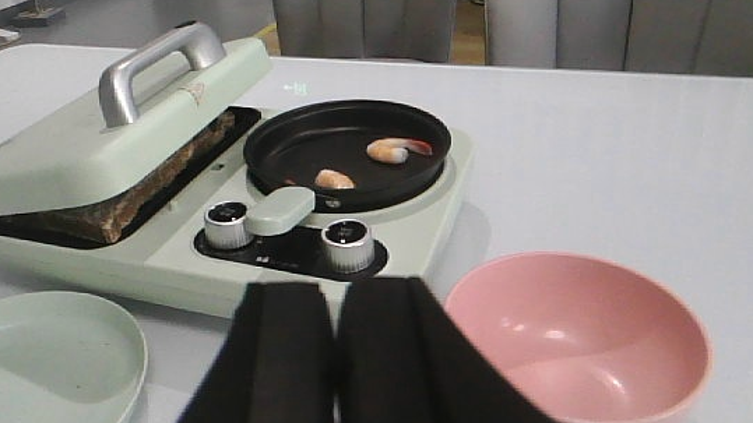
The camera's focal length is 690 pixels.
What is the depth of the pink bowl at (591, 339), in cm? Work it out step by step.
Physical size ≈ 13.3 cm
Opposite edges: (490, 261), (684, 412)
Size in pixels = √((684 − 490)² + (412 − 261)²) = 246 px
Distance from the camera = focal length × physical size / size in pixels = 690 × 13.3 / 246 = 37.3 cm
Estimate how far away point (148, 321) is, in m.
0.483
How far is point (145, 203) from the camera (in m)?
0.513
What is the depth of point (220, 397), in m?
0.081
